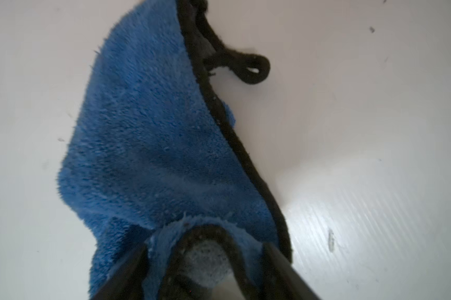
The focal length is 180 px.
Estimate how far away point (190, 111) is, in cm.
10.4
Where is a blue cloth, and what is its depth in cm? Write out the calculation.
Location: (151, 165)
Edge pixels: (62, 167), (214, 121)
Size in the image = √((214 − 62)² + (167 − 121)²) = 159 px
Physical size ≈ 8.7 cm
Distance from the camera = focal length × physical size / size in the image = 180 × 8.7 / 159 = 9.8 cm
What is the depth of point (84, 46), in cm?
15.5
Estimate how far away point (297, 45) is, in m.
0.12
